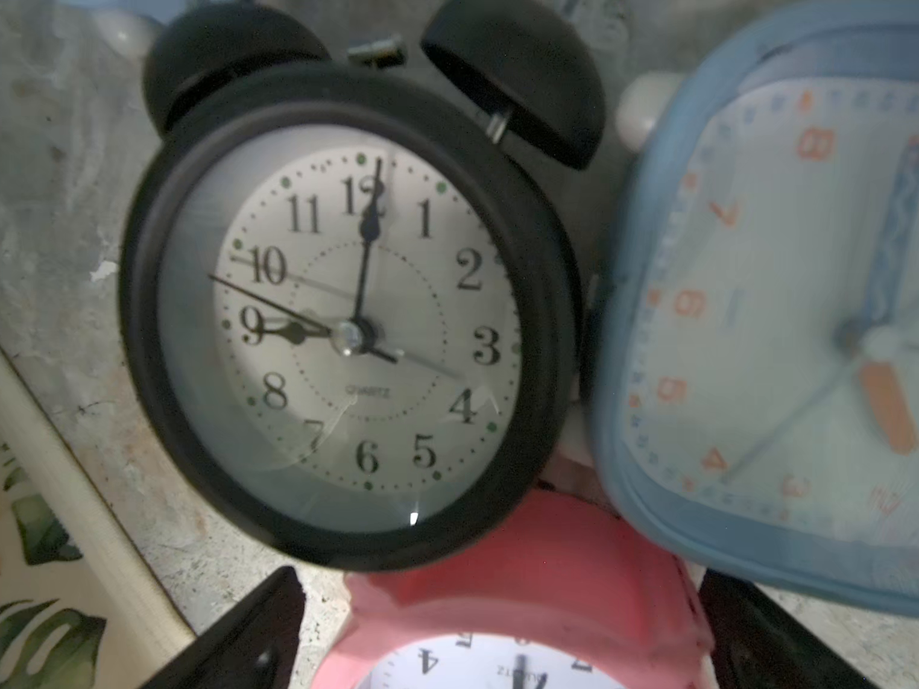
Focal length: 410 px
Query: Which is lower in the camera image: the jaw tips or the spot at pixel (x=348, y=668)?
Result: The spot at pixel (x=348, y=668)
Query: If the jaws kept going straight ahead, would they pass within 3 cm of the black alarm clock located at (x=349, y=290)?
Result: No
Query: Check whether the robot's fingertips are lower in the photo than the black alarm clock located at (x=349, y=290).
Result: Yes
